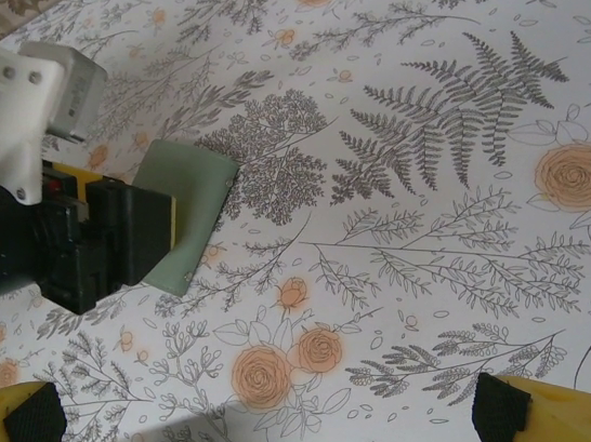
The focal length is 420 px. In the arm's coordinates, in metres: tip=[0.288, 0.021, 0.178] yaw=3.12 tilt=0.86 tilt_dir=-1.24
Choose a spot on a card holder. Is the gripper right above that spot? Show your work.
Card holder: at (189, 201)
Spot straight below the gripper: (374, 392)
Gap right in the picture ~ -0.113 m
Gap up in the picture ~ 0.130 m
Picture right, in the arm's axes = (cos(yaw), sin(yaw)) = (cos(3.12), sin(3.12)) = (-1.000, 0.022)
Picture up, in the arm's axes = (-sin(yaw), cos(yaw)) = (-0.022, -1.000)
Move = gap right * picture right + gap up * picture up = -0.113 * (-1.000, 0.022) + 0.130 * (-0.022, -1.000) = (0.110, -0.132) m
Target = tip + move = (0.288, 0.021) + (0.110, -0.132) = (0.398, -0.111) m
Length of the move = sqrt(0.110**2 + (-0.132)**2) = 0.172 m
Lined up (within 0.02 m)? 0.172 >= 0.02, so no
